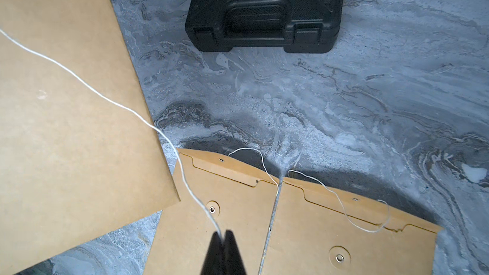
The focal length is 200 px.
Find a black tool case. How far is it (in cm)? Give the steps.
Pixel: (268, 0)
Opposite edges: (191, 1), (342, 3)
Apparent size = √((342 − 191)² + (3 − 1)²) = 151 px
Real size ≈ 22.8 cm
Depth = focal length × real size ÷ apparent size = 200 × 22.8 ÷ 151 = 30.2 cm
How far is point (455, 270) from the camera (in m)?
0.217
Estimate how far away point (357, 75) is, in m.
0.293
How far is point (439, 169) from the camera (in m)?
0.240
